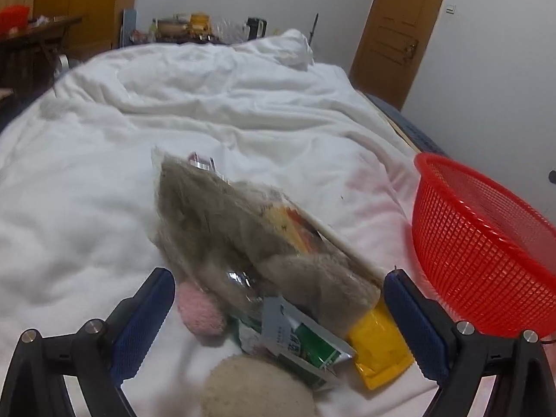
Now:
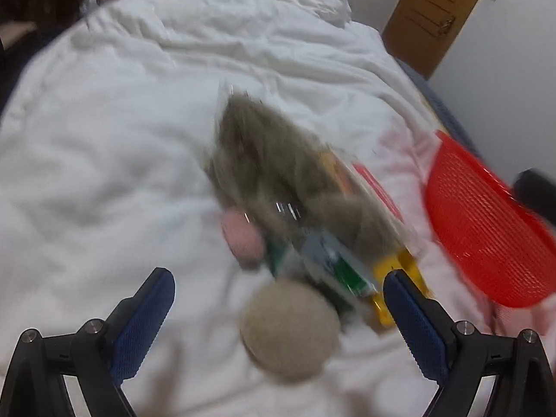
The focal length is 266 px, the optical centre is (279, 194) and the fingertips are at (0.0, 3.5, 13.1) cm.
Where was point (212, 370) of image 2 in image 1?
out of view
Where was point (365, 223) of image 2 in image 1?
[325, 285]
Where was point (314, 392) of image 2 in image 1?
out of view
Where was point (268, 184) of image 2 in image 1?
[216, 250]
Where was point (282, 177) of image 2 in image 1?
[229, 242]
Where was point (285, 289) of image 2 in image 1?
[240, 365]
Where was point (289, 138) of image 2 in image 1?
[228, 199]
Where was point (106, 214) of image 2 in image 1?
[56, 291]
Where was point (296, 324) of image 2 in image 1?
[252, 405]
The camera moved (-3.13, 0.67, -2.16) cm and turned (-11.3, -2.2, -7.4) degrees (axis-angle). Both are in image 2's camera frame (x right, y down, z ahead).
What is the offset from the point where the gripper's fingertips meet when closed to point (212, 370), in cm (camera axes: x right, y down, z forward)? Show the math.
In image 1: out of view, so can't triangulate
Depth ≈ 14.1 cm
Right of the camera ≈ -4.3 cm
Down from the camera ≈ 11.4 cm
From the fingertips = (right, down, depth) − fingertips = (-4.3, 11.4, 14.1) − (0.0, 3.5, 13.1) = (-4.3, 7.9, 1.0) cm
Between the fingers? no
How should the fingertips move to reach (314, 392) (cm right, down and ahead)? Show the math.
In image 1: out of view, so can't triangulate
Depth ≈ 15.0 cm
Right of the camera ≈ 2.5 cm
Down from the camera ≈ 14.1 cm
From the fingertips = (right, down, depth) − fingertips = (2.5, 14.1, 15.0) − (0.0, 3.5, 13.1) = (2.5, 10.6, 1.9) cm
Between the fingers? no
